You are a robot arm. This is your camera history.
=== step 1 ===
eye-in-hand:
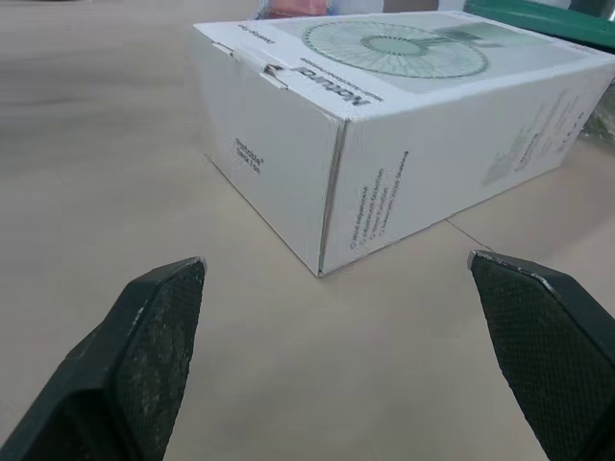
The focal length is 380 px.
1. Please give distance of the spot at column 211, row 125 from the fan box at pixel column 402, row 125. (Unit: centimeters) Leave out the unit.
13.5
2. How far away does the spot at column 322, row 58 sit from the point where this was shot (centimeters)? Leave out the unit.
19.3
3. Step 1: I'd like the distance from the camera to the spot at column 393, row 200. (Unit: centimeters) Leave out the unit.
19.2
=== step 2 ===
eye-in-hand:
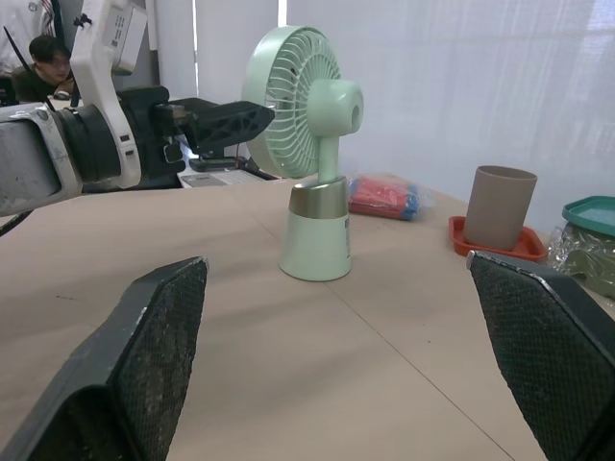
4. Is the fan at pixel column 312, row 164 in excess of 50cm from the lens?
No.
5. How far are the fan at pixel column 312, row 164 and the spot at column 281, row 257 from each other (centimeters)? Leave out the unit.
11.3
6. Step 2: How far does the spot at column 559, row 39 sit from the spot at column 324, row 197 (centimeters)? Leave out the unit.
58.0
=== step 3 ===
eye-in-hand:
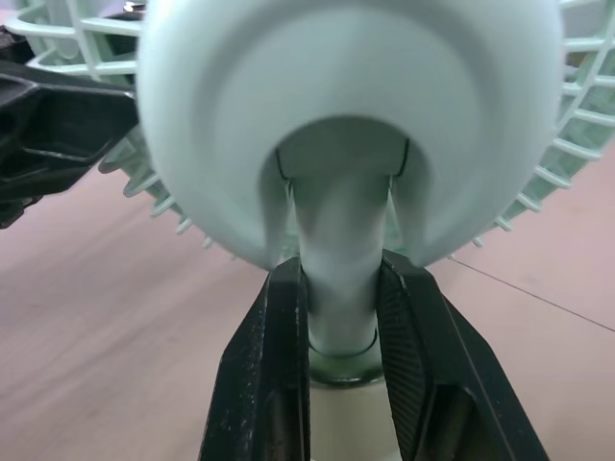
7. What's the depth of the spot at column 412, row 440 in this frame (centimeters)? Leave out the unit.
6.4
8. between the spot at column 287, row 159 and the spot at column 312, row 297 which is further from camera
spot at column 312, row 297
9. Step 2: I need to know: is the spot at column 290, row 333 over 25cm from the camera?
Yes.
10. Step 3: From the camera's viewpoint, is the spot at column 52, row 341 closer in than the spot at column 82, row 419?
No.
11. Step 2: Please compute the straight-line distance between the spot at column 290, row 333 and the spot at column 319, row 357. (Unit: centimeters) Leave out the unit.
3.7
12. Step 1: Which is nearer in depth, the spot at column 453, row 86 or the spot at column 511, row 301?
spot at column 511, row 301
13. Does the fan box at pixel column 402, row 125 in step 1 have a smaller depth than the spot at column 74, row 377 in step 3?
Yes.
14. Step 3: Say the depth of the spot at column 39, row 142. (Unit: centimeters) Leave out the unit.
7.4
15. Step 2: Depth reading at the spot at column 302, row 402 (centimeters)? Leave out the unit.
24.8
